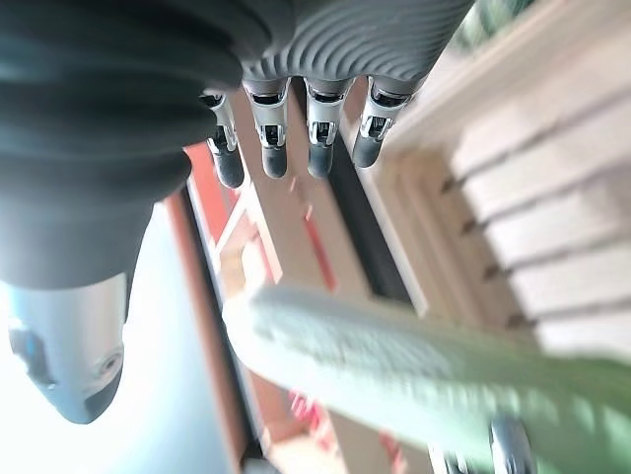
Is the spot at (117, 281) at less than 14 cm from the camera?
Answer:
yes
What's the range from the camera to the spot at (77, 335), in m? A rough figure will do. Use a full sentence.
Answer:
The estimated depth of the spot at (77, 335) from the camera is 0.08 m.
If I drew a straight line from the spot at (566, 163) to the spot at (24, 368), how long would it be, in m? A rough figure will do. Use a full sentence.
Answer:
As the crow flies, the spot at (566, 163) to the spot at (24, 368) is 0.55 m.
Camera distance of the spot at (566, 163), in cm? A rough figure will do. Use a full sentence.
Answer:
Measured from the camera, the spot at (566, 163) is 41 cm away.
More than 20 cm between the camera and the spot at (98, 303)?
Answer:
no
